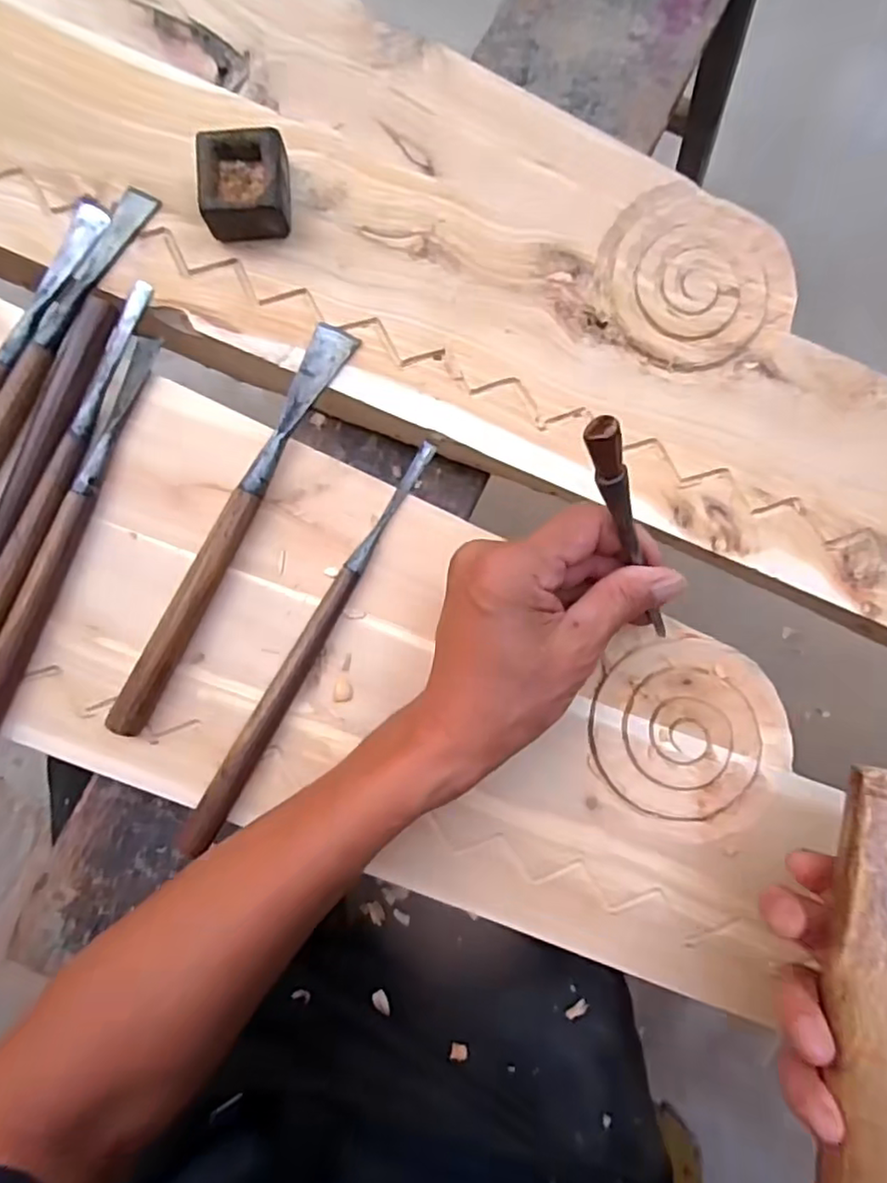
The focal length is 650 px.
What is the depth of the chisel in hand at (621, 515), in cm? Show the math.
Endpoints: (601, 415), (656, 633)
Real size: about 10.2 cm
Apparent size = sqrt((656 - 601)^2 + (633 - 415)^2) = 225 px
Distance from the camera = focal length * real size / apparent size = 650 * 10.2 / 225 = 29.5 cm
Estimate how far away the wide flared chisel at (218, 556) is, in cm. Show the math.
Endpoints: (341, 329), (114, 733)
Real size: about 25.7 cm
Apparent size = sqrt((341 - 114)^2 + (733 - 329)^2) = 463 px
Distance from the camera = focal length * real size / apparent size = 650 * 25.7 / 463 = 36.1 cm
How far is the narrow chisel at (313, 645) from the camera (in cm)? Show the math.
Endpoints: (431, 445), (185, 857)
Real size: about 26.2 cm
Apparent size = sqrt((431 - 185)^2 + (857 - 445)^2) = 480 px
Distance from the camera = focal length * real size / apparent size = 650 * 26.2 / 480 = 35.5 cm
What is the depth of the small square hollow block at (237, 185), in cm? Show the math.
Endpoints: (243, 128), (243, 241)
Real size: about 6.3 cm
Apparent size = 241 - 128 = 113 px
Distance from the camera = focal length * real size / apparent size = 650 * 6.3 / 113 = 36.2 cm
